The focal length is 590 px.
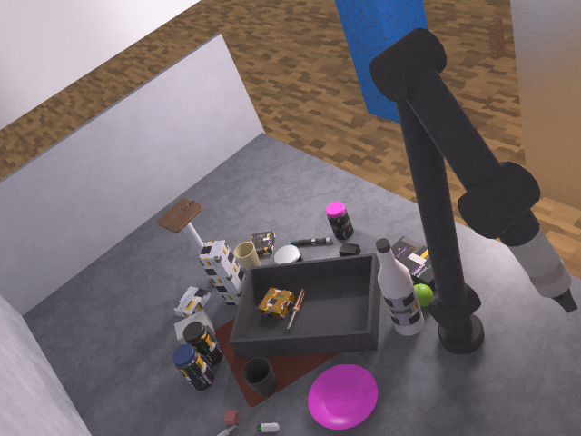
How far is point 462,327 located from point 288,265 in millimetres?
533

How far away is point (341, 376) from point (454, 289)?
1.230 feet

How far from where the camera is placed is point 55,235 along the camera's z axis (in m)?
2.019

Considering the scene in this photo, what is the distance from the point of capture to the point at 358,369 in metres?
1.441

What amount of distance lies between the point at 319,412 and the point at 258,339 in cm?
24.9

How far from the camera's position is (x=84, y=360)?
1.795 meters

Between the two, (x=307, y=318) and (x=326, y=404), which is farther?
(x=307, y=318)

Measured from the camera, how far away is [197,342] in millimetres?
1536

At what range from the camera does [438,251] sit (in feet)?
3.868

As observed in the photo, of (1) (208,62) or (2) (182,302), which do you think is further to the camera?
(1) (208,62)

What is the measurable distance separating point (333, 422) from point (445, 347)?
1.041 feet

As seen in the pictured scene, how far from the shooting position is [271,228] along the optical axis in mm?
1946

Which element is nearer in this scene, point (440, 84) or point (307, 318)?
point (440, 84)

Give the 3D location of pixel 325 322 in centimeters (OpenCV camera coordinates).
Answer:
(9.4, 27.9, 159.0)

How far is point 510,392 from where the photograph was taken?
128.9cm

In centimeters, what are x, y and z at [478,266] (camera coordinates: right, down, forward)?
(49.5, 12.8, 155.9)

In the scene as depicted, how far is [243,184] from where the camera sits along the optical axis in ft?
7.134
